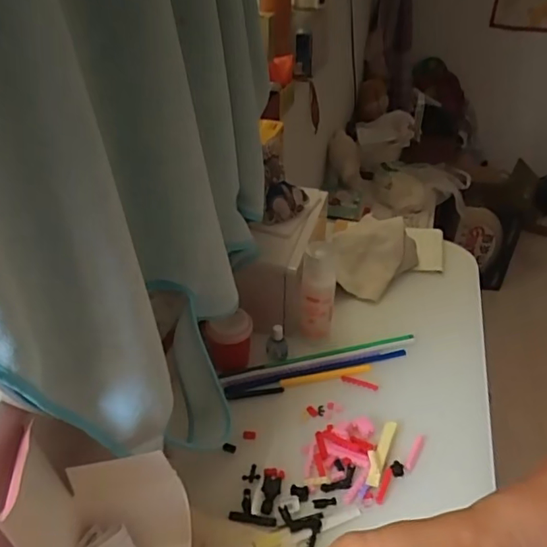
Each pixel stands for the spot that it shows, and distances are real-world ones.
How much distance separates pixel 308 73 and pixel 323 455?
41.47 inches

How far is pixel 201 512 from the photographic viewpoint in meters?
0.522

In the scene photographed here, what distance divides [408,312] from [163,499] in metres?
0.473

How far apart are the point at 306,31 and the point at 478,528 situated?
1290 millimetres

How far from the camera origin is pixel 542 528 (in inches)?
10.41

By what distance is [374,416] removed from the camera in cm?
62.7

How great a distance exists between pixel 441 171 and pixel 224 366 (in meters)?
1.341

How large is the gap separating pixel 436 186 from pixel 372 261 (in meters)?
0.997

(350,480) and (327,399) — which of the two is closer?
(350,480)

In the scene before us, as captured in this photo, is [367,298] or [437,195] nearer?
[367,298]

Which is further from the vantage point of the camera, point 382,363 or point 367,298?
point 367,298

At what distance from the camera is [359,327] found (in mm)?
760

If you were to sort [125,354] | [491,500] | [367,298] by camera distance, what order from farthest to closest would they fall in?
1. [367,298]
2. [125,354]
3. [491,500]

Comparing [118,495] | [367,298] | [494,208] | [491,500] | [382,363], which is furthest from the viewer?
[494,208]

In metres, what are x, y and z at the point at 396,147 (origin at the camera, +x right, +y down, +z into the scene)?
(0.465, -0.475, 1.948)

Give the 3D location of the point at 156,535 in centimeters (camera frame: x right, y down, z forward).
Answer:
(-10.9, 24.5, 48.1)

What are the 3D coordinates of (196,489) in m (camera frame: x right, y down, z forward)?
(-0.082, 0.227, 0.542)

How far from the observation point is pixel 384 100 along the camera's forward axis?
7.246 feet

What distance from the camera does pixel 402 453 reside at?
591mm

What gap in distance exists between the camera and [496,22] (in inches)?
95.74

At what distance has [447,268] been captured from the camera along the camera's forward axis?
34.22 inches

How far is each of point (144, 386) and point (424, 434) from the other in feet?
1.173

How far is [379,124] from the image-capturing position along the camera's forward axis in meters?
1.926
